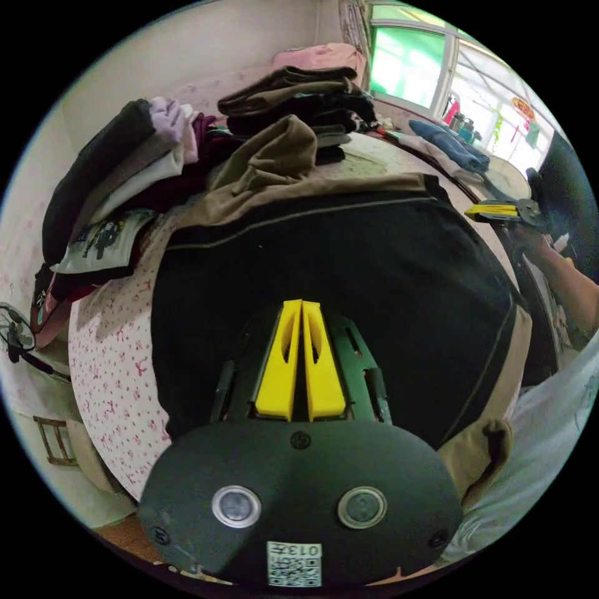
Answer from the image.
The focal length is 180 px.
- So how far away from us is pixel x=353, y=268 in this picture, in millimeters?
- 244 mm or so.
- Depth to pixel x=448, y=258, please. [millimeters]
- Its depth is about 256 mm.
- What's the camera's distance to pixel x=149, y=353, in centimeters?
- Its depth is about 20.1 cm.
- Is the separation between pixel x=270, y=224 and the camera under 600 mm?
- Yes
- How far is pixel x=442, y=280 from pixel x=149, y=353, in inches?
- Approximately 19.1 in.
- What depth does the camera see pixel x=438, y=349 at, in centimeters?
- Close to 19.9 cm.
